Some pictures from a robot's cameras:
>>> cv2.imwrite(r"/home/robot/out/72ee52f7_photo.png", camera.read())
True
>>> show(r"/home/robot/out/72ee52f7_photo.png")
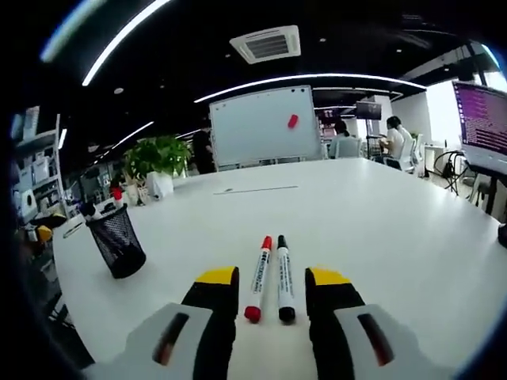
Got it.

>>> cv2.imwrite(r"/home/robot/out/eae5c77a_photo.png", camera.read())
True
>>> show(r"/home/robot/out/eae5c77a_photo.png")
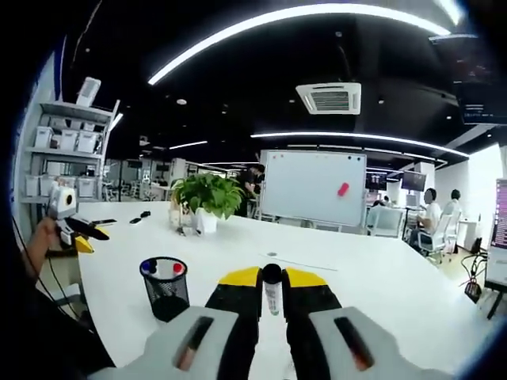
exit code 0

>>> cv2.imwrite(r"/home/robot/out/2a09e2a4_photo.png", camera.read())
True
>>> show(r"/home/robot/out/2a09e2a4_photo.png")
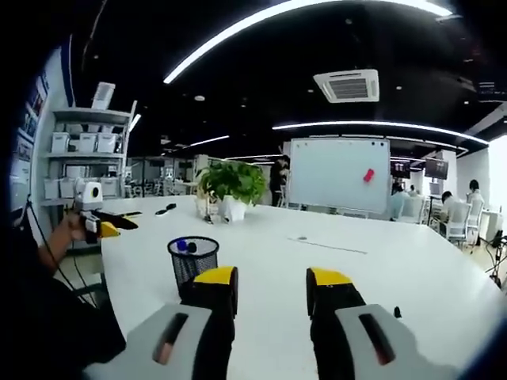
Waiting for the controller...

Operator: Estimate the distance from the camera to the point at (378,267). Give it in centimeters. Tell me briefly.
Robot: 33.7 centimetres.
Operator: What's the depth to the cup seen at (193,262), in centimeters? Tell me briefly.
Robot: Approximately 21.3 centimetres.
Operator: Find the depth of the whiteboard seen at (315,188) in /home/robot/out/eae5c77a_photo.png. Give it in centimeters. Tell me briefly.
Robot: Looks like 137.1 centimetres.
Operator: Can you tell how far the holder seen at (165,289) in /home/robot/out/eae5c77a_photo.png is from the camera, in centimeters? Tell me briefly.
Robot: 19.2 centimetres.
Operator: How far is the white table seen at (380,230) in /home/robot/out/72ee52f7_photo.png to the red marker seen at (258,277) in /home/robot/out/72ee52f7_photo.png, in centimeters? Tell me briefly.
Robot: roughly 19.5 centimetres
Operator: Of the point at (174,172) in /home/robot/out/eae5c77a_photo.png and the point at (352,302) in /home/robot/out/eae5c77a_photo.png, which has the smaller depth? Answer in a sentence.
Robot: Pretty sure it's the point at (352,302) in /home/robot/out/eae5c77a_photo.png.
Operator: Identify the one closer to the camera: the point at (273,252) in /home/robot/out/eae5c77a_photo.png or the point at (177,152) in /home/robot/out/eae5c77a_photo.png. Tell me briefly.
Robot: The point at (273,252) in /home/robot/out/eae5c77a_photo.png, by the look of it.
